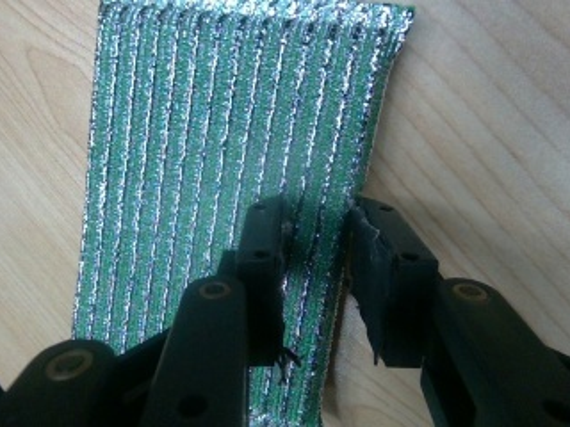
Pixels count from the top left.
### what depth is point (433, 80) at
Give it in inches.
4.2 in

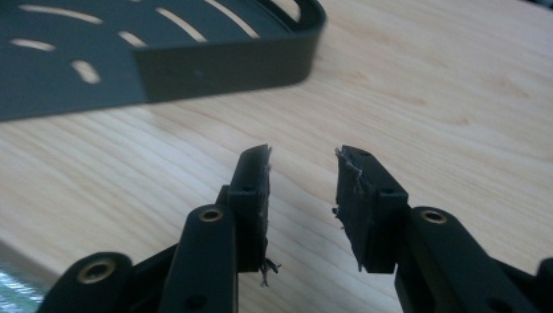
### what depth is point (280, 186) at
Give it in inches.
6.2 in

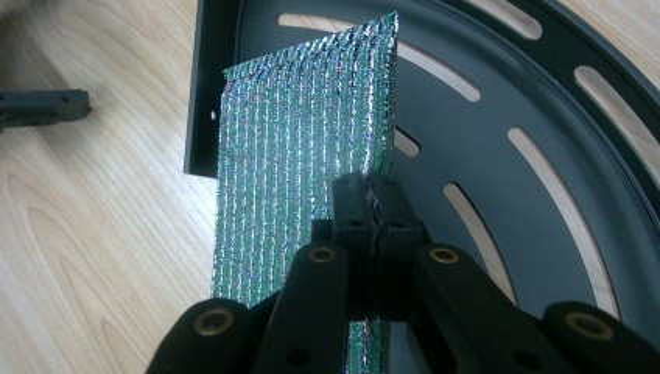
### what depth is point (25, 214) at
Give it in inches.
8.6 in

